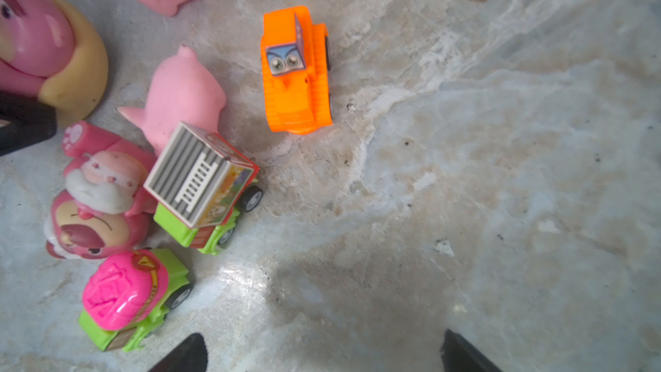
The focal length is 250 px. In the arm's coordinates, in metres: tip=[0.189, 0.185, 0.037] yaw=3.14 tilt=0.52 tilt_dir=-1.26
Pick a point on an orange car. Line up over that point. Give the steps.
Orange car: at (295, 40)
Going straight down, the gripper lands at: (332, 317)
Error right in the picture ≈ -0.007 m
Error up in the picture ≈ 0.106 m
Picture right, in the arm's axes = (cos(yaw), sin(yaw)) = (cos(3.14), sin(3.14)) = (-1.000, 0.002)
Picture up, in the arm's axes = (-sin(yaw), cos(yaw)) = (-0.002, -1.000)
Move = error right × picture right + error up × picture up = -0.007 × (-1.000, 0.002) + 0.106 × (-0.002, -1.000) = (0.007, -0.106) m
Goal = tip + move = (0.189, 0.185) + (0.007, -0.106) = (0.196, 0.079) m
Length of the move = √(0.007² + (-0.106)²) = 0.106 m
Already lined up (within 0.02 m)? 0.106 ≥ 0.02, so no
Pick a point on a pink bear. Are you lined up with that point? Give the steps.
Pink bear: at (106, 175)
Going straight down, the gripper lands at: (332, 317)
Error right in the picture ≈ -0.082 m
Error up in the picture ≈ 0.062 m
Picture right, in the arm's axes = (cos(yaw), sin(yaw)) = (cos(3.14), sin(3.14)) = (-1.000, 0.002)
Picture up, in the arm's axes = (-sin(yaw), cos(yaw)) = (-0.002, -1.000)
Move = error right × picture right + error up × picture up = -0.082 × (-1.000, 0.002) + 0.062 × (-0.002, -1.000) = (0.082, -0.062) m
Goal = tip + move = (0.189, 0.185) + (0.082, -0.062) = (0.271, 0.123) m
Length of the move = √(0.082² + (-0.062)²) = 0.103 m
Lined up (within 0.02 m)? 0.103 ≥ 0.02, so no
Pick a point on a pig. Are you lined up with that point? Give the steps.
Pig: at (185, 96)
Going straight down, the gripper lands at: (332, 317)
Error right in the picture ≈ -0.059 m
Error up in the picture ≈ 0.095 m
Picture right, in the arm's axes = (cos(yaw), sin(yaw)) = (cos(3.14), sin(3.14)) = (-1.000, 0.002)
Picture up, in the arm's axes = (-sin(yaw), cos(yaw)) = (-0.002, -1.000)
Move = error right × picture right + error up × picture up = -0.059 × (-1.000, 0.002) + 0.095 × (-0.002, -1.000) = (0.059, -0.095) m
Goal = tip + move = (0.189, 0.185) + (0.059, -0.095) = (0.248, 0.090) m
Length of the move = √(0.059² + (-0.095)²) = 0.112 m
Lined up (within 0.02 m)? 0.112 ≥ 0.02, so no
